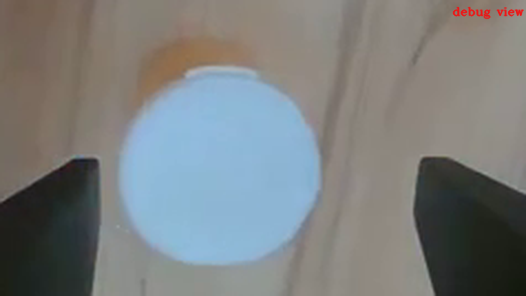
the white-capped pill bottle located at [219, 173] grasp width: 4.4 centimetres
